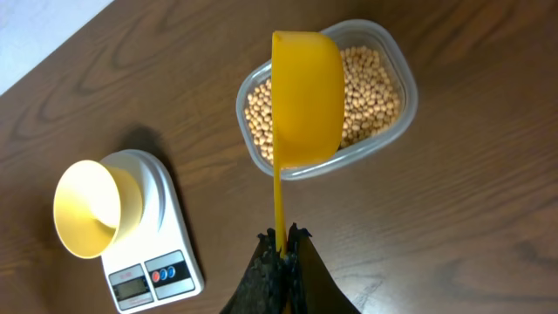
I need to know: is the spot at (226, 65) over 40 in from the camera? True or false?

False.

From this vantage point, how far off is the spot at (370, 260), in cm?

~30.0 cm.

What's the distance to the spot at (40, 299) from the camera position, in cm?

~49.1 cm.

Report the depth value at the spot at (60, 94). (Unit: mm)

~508 mm.

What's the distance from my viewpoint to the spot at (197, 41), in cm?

~40.1 cm.

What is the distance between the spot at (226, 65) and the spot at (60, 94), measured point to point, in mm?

~348 mm.

